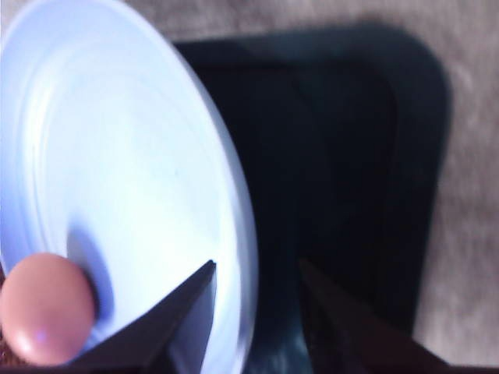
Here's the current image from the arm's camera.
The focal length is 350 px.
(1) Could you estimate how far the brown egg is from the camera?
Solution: 7 inches
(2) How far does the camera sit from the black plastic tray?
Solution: 4 inches
